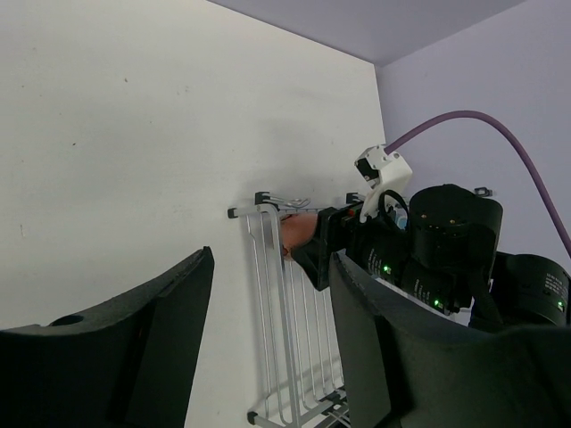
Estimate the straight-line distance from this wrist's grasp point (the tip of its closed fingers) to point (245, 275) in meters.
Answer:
0.380

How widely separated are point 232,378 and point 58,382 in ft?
1.564

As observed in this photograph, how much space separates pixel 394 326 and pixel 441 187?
25.7cm

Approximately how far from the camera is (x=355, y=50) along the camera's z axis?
2.498 feet

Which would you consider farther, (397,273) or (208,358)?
(208,358)

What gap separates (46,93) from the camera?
0.364 meters

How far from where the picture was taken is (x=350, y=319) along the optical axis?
0.108 metres

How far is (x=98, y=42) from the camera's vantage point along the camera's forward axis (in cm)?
40.5

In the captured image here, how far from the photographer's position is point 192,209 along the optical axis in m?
0.470

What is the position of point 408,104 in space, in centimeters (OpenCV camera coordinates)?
(30.0, -27.0, 84.2)

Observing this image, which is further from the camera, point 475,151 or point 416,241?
point 475,151

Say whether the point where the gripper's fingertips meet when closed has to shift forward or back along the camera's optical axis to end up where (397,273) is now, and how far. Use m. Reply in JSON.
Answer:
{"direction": "forward", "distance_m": 0.196}

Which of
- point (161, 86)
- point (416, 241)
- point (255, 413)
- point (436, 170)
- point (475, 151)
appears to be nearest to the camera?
point (416, 241)

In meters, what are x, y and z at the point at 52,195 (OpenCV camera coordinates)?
(-0.241, -0.021, 0.359)

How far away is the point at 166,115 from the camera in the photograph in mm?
456

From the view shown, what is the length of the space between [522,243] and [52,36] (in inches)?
33.27

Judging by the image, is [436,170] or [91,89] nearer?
[91,89]

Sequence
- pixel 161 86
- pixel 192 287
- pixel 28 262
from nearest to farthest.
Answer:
pixel 192 287, pixel 28 262, pixel 161 86

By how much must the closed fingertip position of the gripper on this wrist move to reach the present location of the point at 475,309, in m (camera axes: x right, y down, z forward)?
(0.167, 0.061, 0.142)

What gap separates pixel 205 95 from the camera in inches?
19.71

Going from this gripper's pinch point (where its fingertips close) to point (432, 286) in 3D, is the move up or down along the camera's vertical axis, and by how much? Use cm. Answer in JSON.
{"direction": "down", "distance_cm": 4.7}

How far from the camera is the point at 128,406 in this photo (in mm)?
74

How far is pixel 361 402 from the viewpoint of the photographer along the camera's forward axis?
0.299 ft

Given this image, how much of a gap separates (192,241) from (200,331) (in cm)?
34.7

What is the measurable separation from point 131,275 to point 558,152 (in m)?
0.758

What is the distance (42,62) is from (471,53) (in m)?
0.771

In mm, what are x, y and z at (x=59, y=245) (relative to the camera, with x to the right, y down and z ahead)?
(-234, 30, 359)
